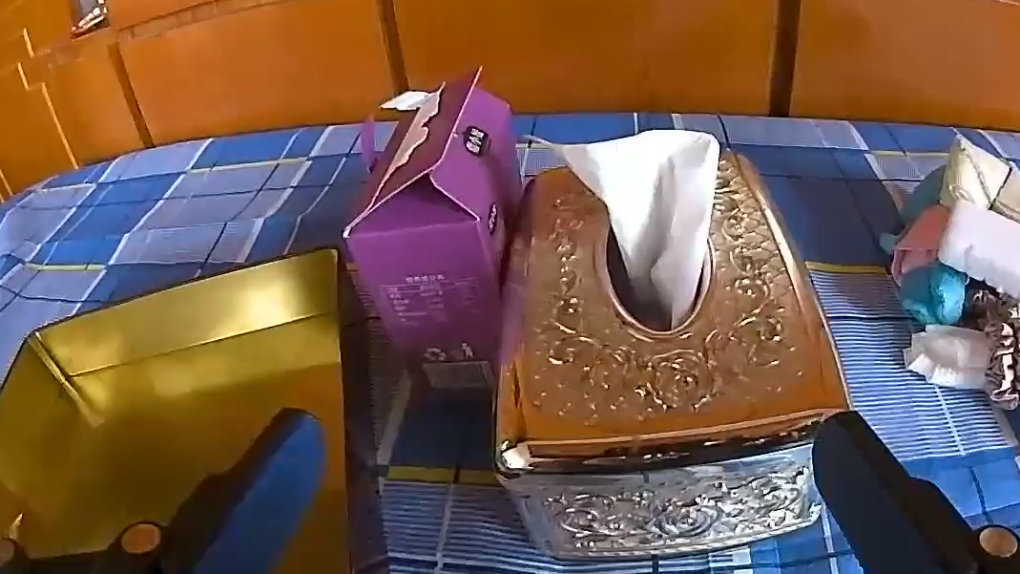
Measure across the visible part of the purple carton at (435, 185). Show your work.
True size ~ 13.8 cm
Endpoints: (411, 365), (450, 82)
Size in the image = sqrt((450 - 411)**2 + (365 - 82)**2) = 286 px
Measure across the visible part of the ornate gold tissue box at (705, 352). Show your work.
True size ~ 11.2 cm
Endpoints: (500, 372), (830, 340)
Size in the image = sqrt((830 - 500)**2 + (372 - 340)**2) = 332 px
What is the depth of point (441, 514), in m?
0.243
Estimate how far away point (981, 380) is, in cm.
26.0
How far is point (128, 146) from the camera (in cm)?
62.8
